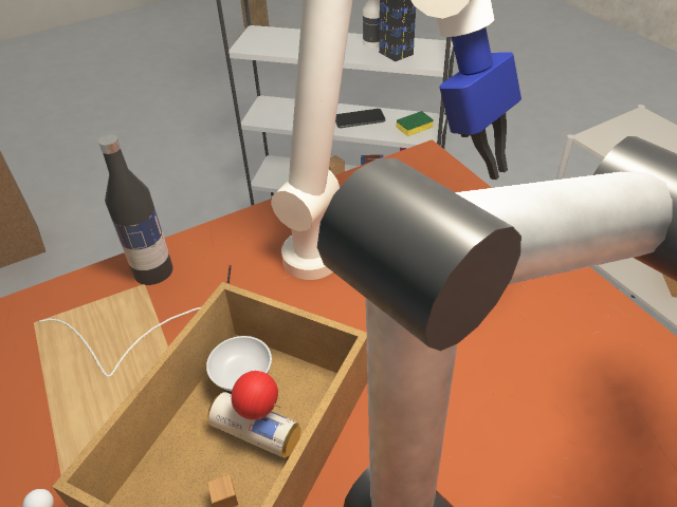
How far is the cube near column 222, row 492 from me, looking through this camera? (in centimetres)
83.6
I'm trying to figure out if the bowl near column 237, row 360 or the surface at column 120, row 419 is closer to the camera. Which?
surface at column 120, row 419
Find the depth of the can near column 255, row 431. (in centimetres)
88.5
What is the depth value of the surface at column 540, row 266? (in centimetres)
43.9
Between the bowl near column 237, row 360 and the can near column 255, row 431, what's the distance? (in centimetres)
14.6
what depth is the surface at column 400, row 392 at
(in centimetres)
48.8
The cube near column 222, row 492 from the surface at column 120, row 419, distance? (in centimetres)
17.0
